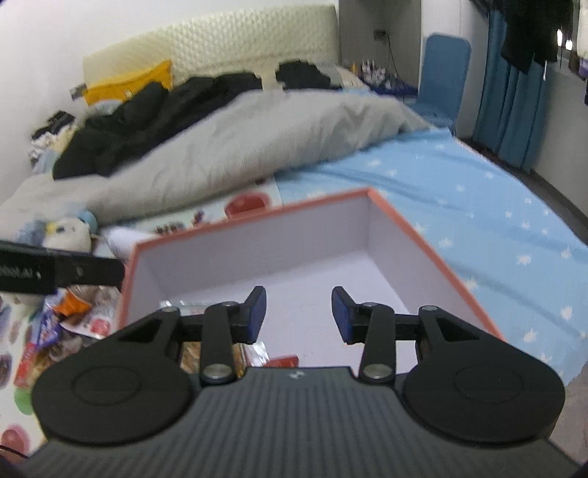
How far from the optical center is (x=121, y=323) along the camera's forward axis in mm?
222

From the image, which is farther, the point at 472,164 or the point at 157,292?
the point at 472,164

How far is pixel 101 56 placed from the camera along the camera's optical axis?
1191mm

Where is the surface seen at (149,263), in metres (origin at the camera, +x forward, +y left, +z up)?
(0.333, 0.206, -0.049)

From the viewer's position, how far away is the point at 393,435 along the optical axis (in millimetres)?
36

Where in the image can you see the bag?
(191, 353)

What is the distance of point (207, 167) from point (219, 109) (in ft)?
0.973

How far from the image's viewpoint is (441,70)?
128.6cm

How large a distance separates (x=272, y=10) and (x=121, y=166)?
60.03 inches

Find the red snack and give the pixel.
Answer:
(283,362)

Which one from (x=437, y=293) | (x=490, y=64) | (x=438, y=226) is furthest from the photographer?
(x=490, y=64)

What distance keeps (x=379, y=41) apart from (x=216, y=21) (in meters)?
1.185

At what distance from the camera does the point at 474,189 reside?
0.544m

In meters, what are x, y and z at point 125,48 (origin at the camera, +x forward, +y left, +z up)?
(1.226, 1.148, 1.188)

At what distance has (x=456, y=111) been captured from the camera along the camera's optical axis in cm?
130.1

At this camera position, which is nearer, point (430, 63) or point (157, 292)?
point (157, 292)

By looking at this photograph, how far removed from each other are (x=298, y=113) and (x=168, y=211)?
0.394 metres

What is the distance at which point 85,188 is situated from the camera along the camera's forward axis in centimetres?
53.2

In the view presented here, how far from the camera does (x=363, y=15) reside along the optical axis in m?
1.503
